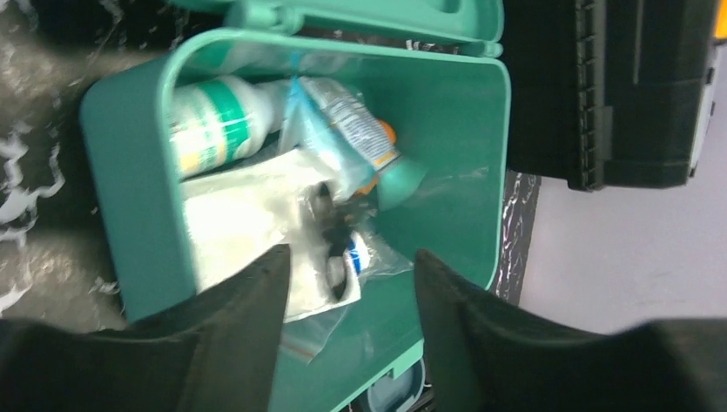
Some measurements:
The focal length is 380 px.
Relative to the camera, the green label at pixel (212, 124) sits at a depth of 18.3 centimeters.
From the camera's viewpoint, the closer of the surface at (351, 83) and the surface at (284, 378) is the surface at (284, 378).
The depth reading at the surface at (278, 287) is 11.7 centimeters.
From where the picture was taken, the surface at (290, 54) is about 14.4 centimeters away.
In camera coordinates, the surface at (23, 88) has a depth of 16.5 centimeters.
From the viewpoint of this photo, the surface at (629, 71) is 39.4 centimeters away.
